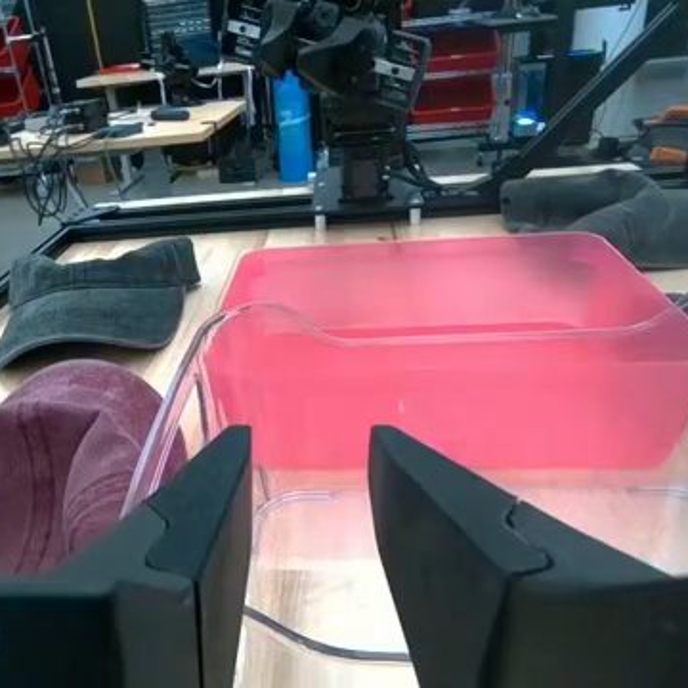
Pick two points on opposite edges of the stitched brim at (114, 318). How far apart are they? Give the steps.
Actual size ~ 14.6 cm
Endpoints: (4, 332), (182, 310)
Apparent size = sqrt((182 - 4)**2 + (332 - 310)**2) = 179 px
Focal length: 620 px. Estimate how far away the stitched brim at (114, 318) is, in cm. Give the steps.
Depth = focal length * actual size / apparent size = 620 * 14.6 / 179 = 50.6 cm
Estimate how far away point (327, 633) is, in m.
0.255
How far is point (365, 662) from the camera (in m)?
0.241
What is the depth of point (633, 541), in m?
0.282
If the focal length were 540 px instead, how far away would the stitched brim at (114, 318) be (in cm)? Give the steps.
Depth = focal length * actual size / apparent size = 540 * 14.6 / 179 = 44.0 cm
